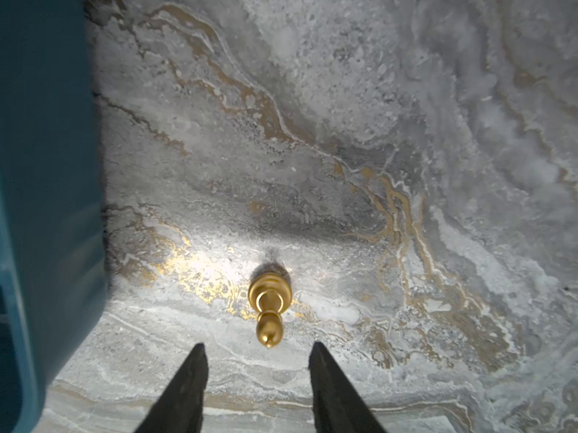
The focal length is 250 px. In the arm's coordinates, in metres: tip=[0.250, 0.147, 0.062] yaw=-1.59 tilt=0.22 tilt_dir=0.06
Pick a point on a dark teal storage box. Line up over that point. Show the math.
Dark teal storage box: at (11, 279)
Going straight down, the gripper lands at: (263, 294)
Error right in the image: about -0.081 m
Error up in the image: about 0.033 m
Image right, in the arm's axes = (cos(yaw), sin(yaw)) = (cos(-1.59), sin(-1.59)) = (-0.019, -1.000)
Image up, in the arm's axes = (-sin(yaw), cos(yaw)) = (1.000, -0.019)
Move = error right * image right + error up * image up = -0.081 * (-0.019, -1.000) + 0.033 * (1.000, -0.019) = (0.035, 0.080) m
Goal = tip + move = (0.250, 0.147) + (0.035, 0.080) = (0.285, 0.227) m
Length of the move = sqrt(0.035^2 + 0.080^2) = 0.087 m
Already lined up (within 0.02 m)? 0.087 >= 0.02, so no
